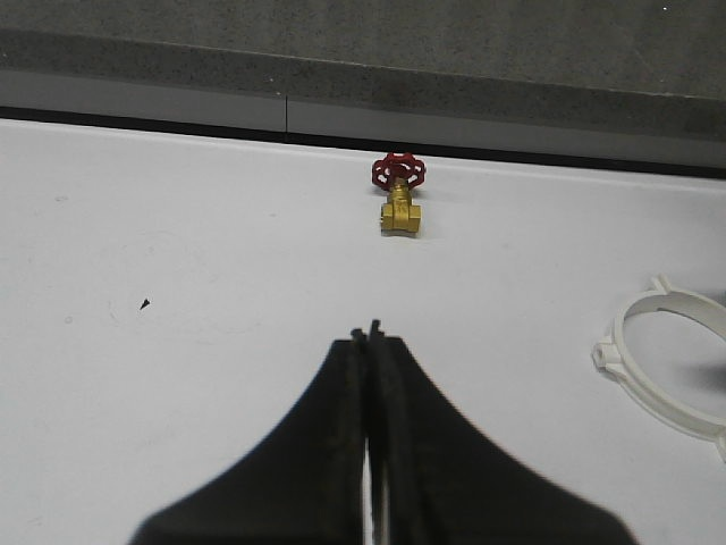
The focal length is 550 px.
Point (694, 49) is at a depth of 537 millimetres.
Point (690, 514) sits 340 millimetres from the camera.
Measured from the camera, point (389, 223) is 495 millimetres away.
